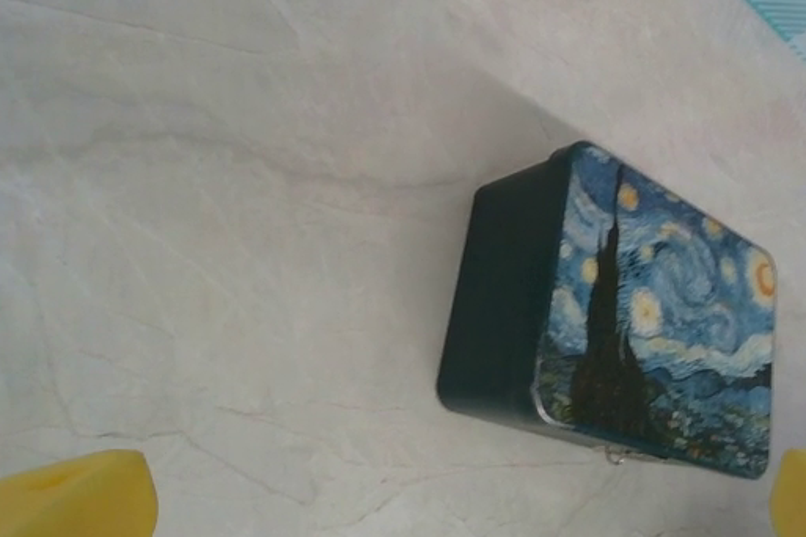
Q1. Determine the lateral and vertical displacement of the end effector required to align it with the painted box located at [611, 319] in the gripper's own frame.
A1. 3 in right / 3 in down

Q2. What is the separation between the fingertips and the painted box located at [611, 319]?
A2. 8 in

